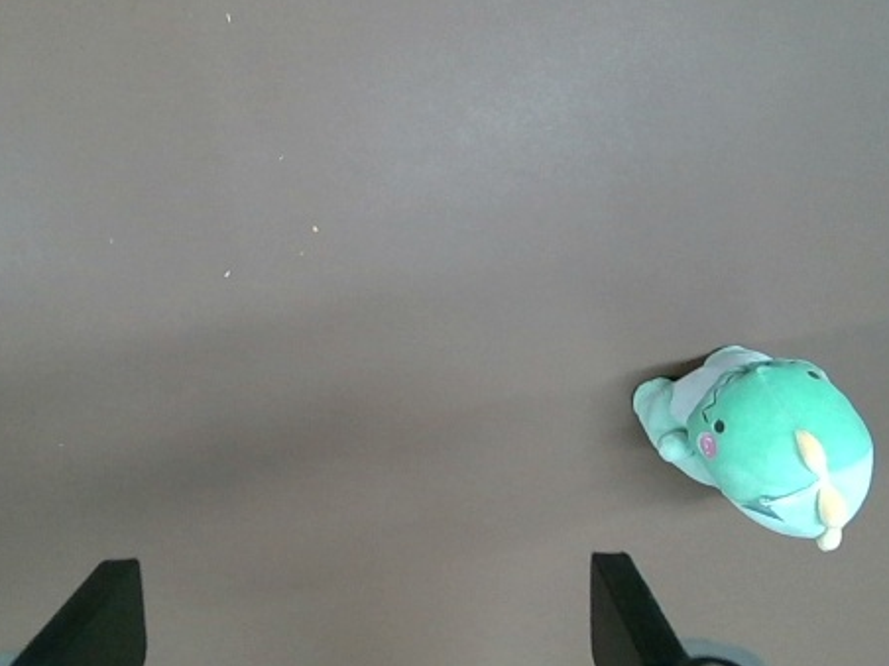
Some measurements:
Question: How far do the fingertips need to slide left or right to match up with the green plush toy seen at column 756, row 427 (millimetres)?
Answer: From here, 221 mm right.

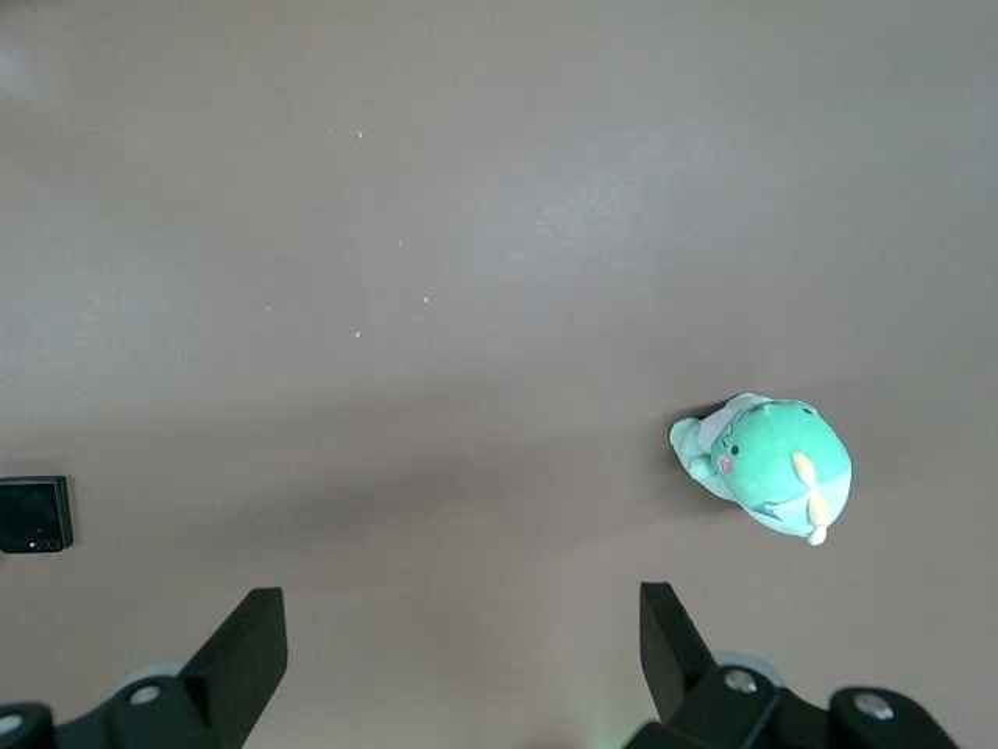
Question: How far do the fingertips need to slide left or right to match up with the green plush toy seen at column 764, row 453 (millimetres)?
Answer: From here, 224 mm right.

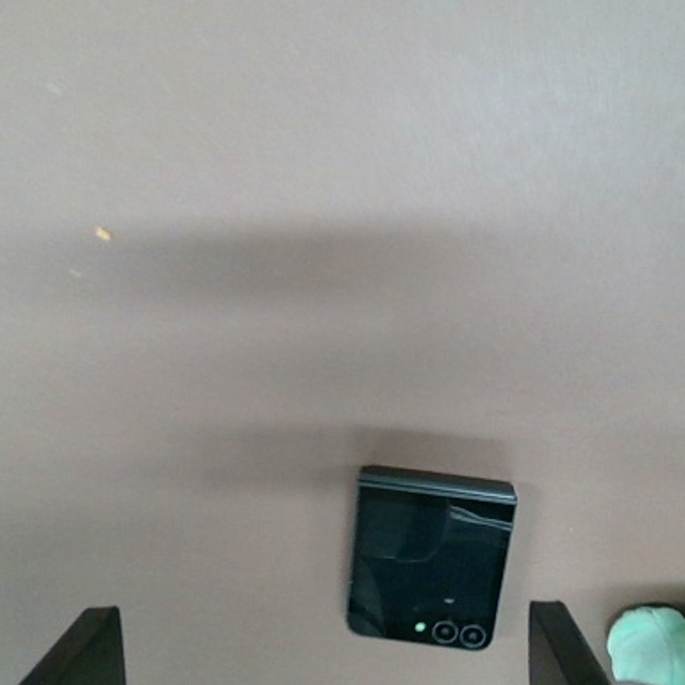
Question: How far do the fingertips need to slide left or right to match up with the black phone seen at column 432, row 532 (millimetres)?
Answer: From here, 39 mm right.

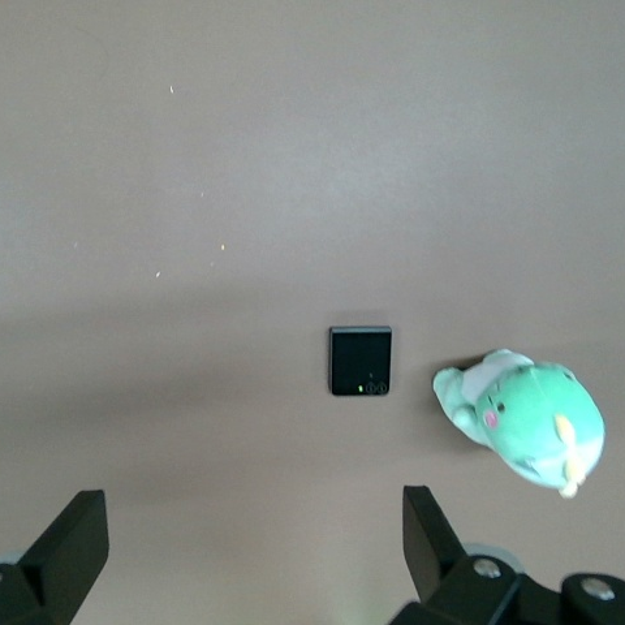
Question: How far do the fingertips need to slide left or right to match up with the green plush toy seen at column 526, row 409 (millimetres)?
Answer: From here, 224 mm right.

